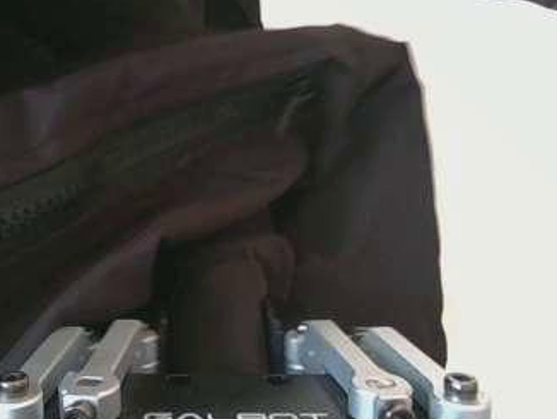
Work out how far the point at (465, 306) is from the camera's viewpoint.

Depth: 34.3cm.

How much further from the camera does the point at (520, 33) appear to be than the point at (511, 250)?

About 57.4cm.

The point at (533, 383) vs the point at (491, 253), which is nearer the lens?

The point at (533, 383) is nearer the lens.

